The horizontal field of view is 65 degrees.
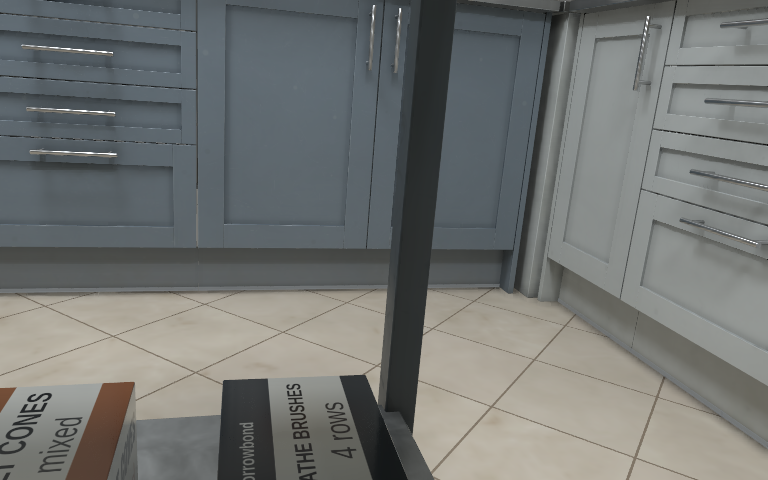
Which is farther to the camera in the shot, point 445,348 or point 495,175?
point 495,175

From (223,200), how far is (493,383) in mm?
880

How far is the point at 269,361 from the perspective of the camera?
4.554 feet

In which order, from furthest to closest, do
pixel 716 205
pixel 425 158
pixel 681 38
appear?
pixel 681 38 > pixel 716 205 > pixel 425 158

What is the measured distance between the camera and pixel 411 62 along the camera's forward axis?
57.1cm

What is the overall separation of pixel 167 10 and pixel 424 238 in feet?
4.052

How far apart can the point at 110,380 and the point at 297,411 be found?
95.7 cm

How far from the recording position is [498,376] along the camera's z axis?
4.610 feet

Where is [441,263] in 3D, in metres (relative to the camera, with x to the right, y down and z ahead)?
(0.189, 0.077, 1.968)

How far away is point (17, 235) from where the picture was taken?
1.570 m

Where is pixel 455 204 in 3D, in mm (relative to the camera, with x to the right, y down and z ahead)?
(222, -110, 1862)

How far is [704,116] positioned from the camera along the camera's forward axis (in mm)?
1288

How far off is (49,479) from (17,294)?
5.018ft

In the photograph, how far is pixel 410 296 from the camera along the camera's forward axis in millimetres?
621

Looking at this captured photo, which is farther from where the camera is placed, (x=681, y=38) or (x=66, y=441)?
(x=681, y=38)

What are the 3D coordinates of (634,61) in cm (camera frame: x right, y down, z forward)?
(63.1, -45.0, 151.0)

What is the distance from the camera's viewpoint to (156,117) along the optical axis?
158.4cm

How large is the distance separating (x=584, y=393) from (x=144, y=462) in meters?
1.068

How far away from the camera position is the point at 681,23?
1344 mm

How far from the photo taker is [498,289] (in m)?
2.020

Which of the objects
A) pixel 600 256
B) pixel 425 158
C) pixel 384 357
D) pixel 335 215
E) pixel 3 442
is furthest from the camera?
pixel 335 215

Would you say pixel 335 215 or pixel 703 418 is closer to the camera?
pixel 703 418

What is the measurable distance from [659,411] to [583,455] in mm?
292
